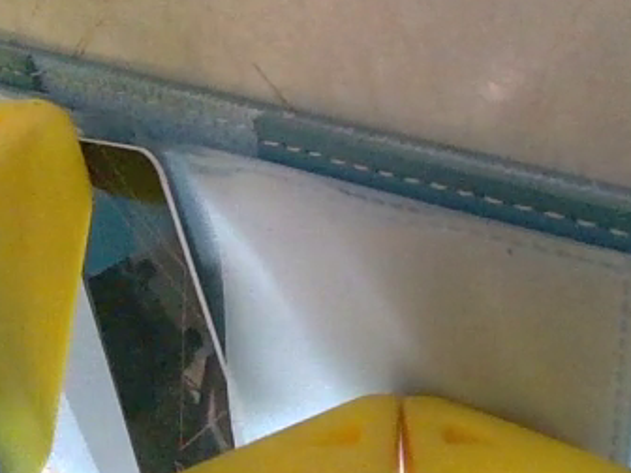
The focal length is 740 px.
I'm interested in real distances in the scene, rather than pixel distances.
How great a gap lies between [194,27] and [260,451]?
47mm

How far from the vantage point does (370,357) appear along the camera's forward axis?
0.310 feet

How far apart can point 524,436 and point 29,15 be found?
0.279 feet

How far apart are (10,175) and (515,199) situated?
0.163ft

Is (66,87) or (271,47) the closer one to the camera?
(271,47)

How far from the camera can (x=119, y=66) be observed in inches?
3.88

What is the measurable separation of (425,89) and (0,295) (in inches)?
1.77

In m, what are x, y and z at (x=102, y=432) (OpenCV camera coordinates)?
(-0.042, 0.038, 0.156)

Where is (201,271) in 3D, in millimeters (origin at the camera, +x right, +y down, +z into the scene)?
(-16, 5, 106)

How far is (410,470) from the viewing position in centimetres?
7.9

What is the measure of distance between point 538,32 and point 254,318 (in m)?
0.059

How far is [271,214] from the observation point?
0.091m

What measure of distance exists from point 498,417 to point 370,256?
0.079 feet

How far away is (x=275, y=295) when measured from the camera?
99 millimetres

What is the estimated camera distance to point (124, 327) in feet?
0.416

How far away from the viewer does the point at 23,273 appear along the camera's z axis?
7.8 cm

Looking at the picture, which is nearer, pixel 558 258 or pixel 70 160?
pixel 558 258

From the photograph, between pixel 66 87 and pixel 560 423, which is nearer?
pixel 560 423

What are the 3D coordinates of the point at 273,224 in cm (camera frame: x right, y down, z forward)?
(-0.5, -0.2, 9.2)

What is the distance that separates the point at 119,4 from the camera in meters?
0.091

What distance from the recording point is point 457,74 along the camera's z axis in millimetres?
67
